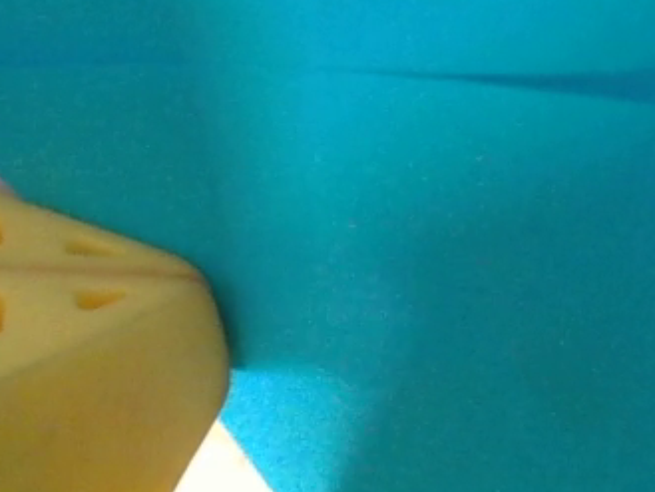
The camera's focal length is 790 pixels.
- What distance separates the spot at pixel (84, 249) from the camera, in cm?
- 9.0 cm
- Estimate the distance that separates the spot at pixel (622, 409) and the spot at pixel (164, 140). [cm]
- 5.4 cm
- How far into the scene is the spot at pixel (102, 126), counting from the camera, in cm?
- 9.1 cm
